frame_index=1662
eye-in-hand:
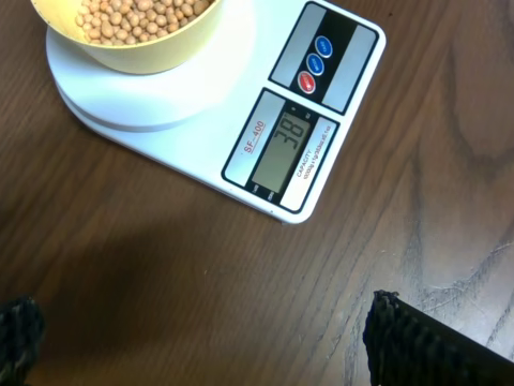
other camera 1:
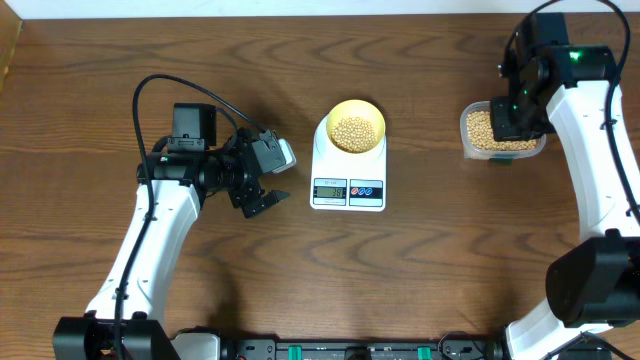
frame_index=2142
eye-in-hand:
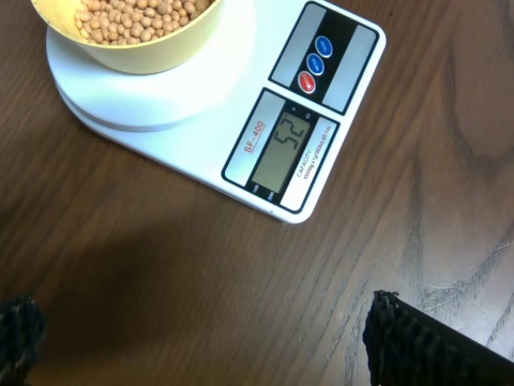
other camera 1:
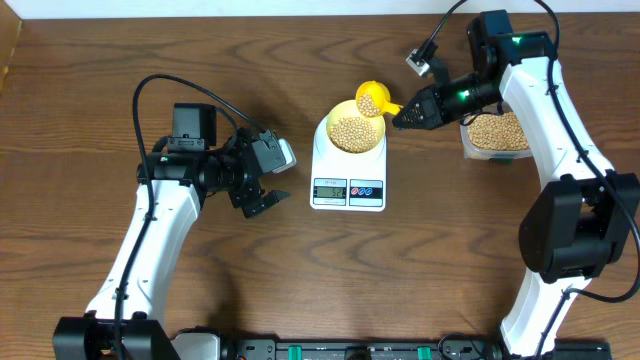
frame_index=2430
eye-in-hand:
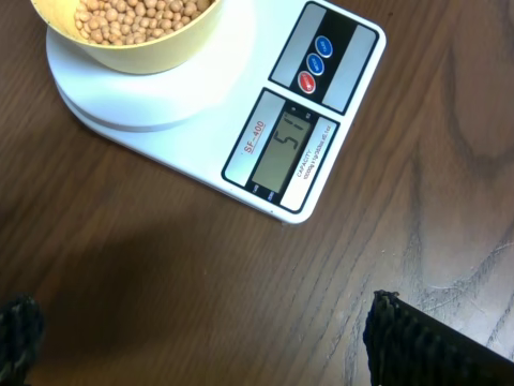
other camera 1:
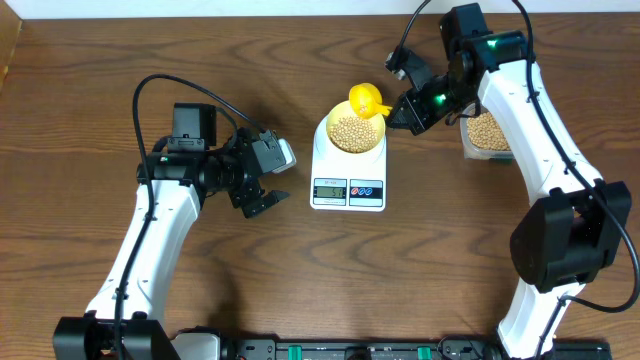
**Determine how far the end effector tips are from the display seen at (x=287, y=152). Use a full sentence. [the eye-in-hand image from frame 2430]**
The display seen at (x=287, y=152) lies roughly 14.9 centimeters from the fingertips.

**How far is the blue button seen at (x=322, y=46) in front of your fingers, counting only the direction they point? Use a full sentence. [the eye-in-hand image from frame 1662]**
Only counting the approach direction, the blue button seen at (x=322, y=46) is forward of the fingertip plane by 18.3 centimeters.

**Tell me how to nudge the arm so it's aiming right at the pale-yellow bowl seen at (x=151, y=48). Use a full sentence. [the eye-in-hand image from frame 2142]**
Lining the jaws up with the pale-yellow bowl seen at (x=151, y=48) requires a translation of 2.8 centimeters left and 6.1 centimeters up.

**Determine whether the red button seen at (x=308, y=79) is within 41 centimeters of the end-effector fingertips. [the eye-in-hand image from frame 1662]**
yep

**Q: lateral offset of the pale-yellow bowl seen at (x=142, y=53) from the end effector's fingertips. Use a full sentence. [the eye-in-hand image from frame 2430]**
Taken left-right from the claw, the pale-yellow bowl seen at (x=142, y=53) is located 3.3 centimeters left.

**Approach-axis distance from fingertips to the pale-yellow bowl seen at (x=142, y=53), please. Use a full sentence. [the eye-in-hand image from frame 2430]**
The along-axis distance from the fingertips to the pale-yellow bowl seen at (x=142, y=53) works out to 12.5 centimeters.

